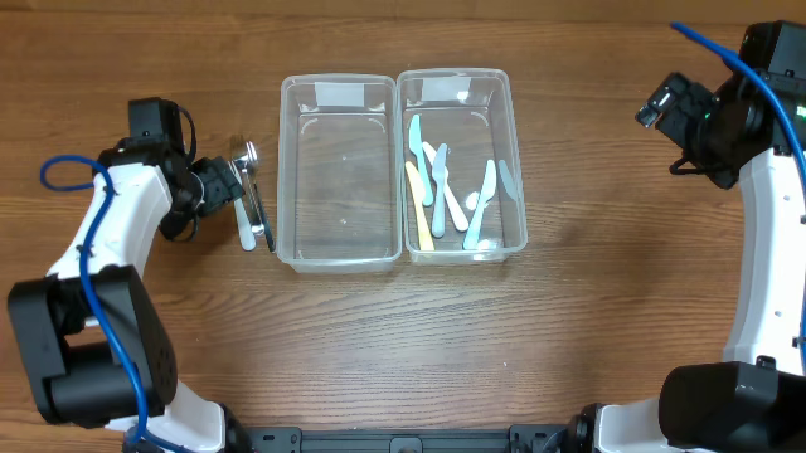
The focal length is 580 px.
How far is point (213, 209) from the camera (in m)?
0.796
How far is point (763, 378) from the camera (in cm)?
40.8
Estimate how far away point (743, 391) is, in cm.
40.6
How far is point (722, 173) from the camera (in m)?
0.655
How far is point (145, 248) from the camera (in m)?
0.538
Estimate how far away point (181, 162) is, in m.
0.655
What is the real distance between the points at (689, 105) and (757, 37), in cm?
11.2
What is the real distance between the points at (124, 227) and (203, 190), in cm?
26.6
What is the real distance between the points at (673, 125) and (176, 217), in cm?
63.6
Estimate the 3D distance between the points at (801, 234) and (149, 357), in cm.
51.4
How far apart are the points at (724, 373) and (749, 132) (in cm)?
20.6
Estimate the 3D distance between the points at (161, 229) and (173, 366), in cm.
35.7
